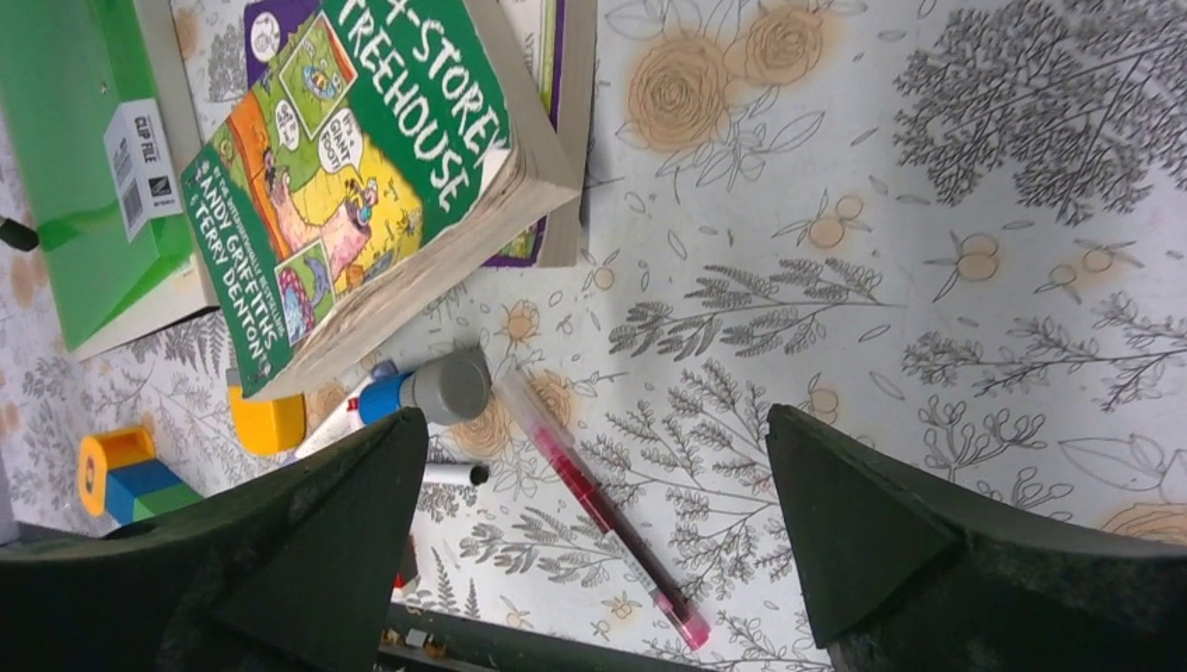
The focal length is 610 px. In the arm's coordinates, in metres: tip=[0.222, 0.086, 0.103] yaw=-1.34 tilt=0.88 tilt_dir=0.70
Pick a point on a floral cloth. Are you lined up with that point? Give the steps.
Floral cloth: at (888, 199)
Where the gripper would land if lowered vertically: (721, 362)
Error right in the picture ≈ 0.056 m
Error up in the picture ≈ 0.059 m
Picture right, in the arm's axes = (cos(yaw), sin(yaw)) = (cos(-1.34), sin(-1.34)) = (0.229, -0.973)
Picture up, in the arm's axes = (-sin(yaw), cos(yaw)) = (0.973, 0.229)
Move = error right * picture right + error up * picture up = 0.056 * (0.229, -0.973) + 0.059 * (0.973, 0.229) = (0.070, -0.041) m
New position = tip + move = (0.222, 0.086) + (0.070, -0.041) = (0.292, 0.045) m
Distance to move = sqrt(0.070^2 + (-0.041)^2) = 0.081 m
Lined up (within 0.02 m)? 0.081 >= 0.02, so no
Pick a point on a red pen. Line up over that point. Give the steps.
Red pen: at (550, 434)
Where the gripper would land if lowered vertically: (721, 362)
Error right in the picture ≈ -0.074 m
Error up in the picture ≈ -0.036 m
Picture right, in the arm's axes = (cos(yaw), sin(yaw)) = (cos(-1.34), sin(-1.34)) = (0.229, -0.973)
Picture up, in the arm's axes = (-sin(yaw), cos(yaw)) = (0.973, 0.229)
Move = error right * picture right + error up * picture up = -0.074 * (0.229, -0.973) + (-0.036) * (0.973, 0.229) = (-0.052, 0.064) m
New position = tip + move = (0.222, 0.086) + (-0.052, 0.064) = (0.170, 0.150) m
Distance to move = sqrt((-0.052)^2 + 0.064^2) = 0.082 m
Already lined up (within 0.02 m)? 0.082 >= 0.02, so no
